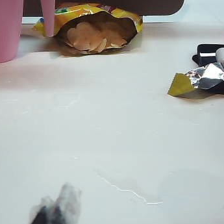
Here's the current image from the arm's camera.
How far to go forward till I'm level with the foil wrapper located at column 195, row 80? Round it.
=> Looks like 12in.
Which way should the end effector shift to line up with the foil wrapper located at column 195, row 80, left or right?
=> Confirmed: right.
